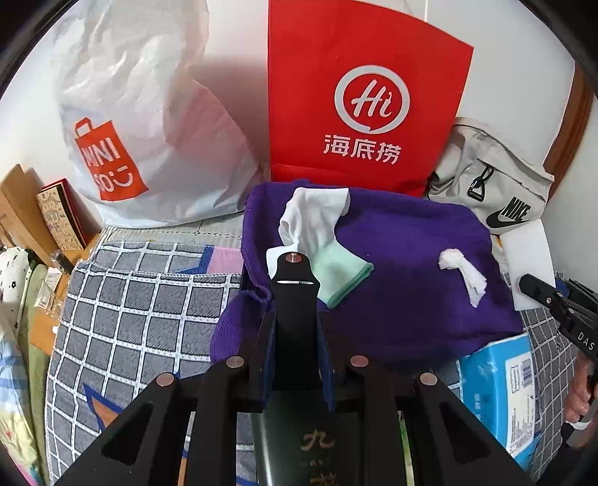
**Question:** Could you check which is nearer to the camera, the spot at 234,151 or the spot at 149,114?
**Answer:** spot at 149,114

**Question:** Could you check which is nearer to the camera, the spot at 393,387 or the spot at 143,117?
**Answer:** spot at 393,387

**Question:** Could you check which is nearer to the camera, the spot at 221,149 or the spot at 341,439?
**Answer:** spot at 341,439

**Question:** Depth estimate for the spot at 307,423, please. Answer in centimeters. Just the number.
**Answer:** 11.4

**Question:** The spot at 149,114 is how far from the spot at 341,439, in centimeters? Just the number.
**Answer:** 26.9

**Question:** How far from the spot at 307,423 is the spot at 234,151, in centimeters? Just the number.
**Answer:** 26.9

